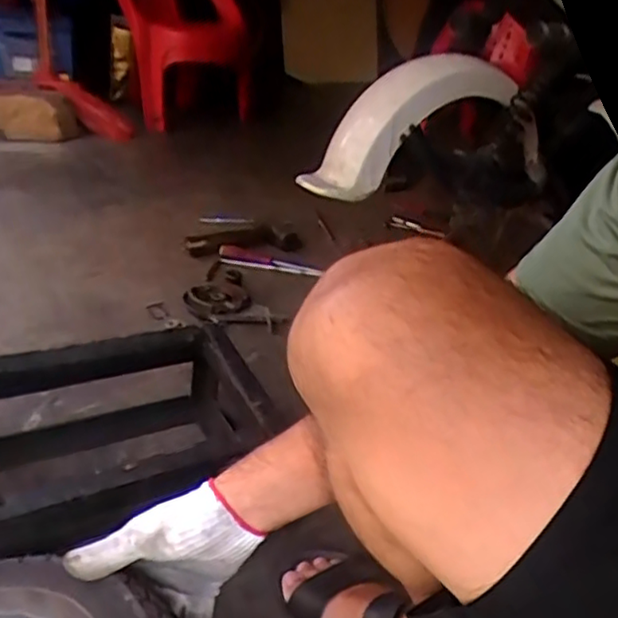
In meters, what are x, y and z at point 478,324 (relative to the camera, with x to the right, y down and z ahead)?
(0.076, 0.007, 0.288)

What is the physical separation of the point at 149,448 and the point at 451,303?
2.339 ft

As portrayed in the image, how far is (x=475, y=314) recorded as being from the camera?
0.289 meters

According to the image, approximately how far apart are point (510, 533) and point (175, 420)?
2.328 feet

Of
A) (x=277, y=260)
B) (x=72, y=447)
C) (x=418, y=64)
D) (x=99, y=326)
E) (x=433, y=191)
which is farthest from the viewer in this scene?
(x=433, y=191)

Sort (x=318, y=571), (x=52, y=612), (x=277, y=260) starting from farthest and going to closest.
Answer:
(x=277, y=260) → (x=318, y=571) → (x=52, y=612)

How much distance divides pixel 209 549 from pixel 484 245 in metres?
1.097

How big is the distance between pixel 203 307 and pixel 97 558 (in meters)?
0.764

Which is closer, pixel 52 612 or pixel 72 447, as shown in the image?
pixel 52 612

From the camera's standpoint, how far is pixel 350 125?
3.455ft

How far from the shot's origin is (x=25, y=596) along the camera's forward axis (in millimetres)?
489

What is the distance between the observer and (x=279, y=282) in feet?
4.560

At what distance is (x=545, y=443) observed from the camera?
286 mm

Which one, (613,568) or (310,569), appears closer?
(613,568)

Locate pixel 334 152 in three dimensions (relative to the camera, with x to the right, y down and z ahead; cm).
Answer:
(4.3, -25.9, 105.5)

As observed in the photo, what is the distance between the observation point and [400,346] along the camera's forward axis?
279mm

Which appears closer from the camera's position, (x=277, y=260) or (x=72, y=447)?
(x=72, y=447)

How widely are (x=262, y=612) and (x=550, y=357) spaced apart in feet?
1.641

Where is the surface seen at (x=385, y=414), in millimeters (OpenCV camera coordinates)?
(34, 47, 285)

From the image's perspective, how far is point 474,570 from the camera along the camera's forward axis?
0.309 metres

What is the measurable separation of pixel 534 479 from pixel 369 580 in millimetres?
417

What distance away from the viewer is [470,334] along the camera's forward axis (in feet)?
0.934

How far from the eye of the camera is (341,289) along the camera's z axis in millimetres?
303
